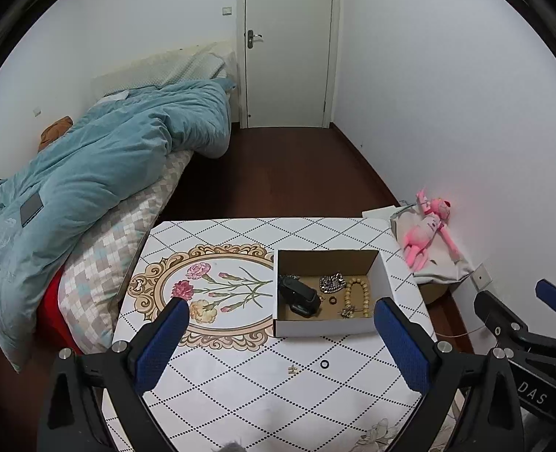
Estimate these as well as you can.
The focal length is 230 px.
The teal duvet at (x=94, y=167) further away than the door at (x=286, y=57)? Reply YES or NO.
NO

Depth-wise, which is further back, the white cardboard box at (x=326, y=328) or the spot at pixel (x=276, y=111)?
spot at pixel (x=276, y=111)

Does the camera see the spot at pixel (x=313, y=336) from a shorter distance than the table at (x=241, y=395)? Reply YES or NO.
NO

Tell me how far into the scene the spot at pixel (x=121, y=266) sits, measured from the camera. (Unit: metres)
0.398

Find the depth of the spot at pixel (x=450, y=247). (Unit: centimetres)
70.0

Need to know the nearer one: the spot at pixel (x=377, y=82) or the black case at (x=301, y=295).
black case at (x=301, y=295)

